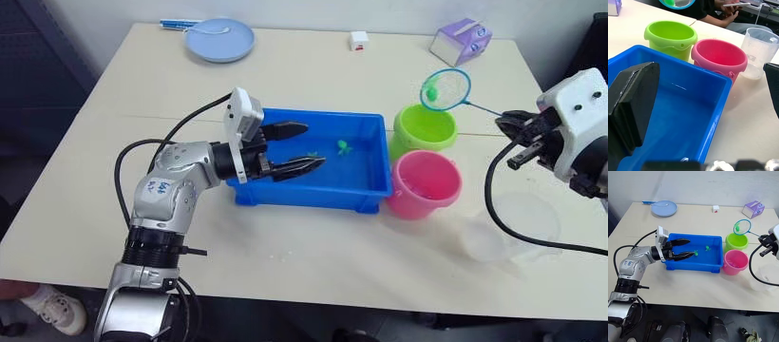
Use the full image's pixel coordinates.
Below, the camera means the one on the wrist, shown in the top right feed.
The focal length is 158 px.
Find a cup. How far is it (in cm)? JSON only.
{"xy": [760, 49], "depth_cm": 39.7}
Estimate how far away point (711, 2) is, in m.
0.967
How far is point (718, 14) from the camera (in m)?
1.055
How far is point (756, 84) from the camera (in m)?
0.423
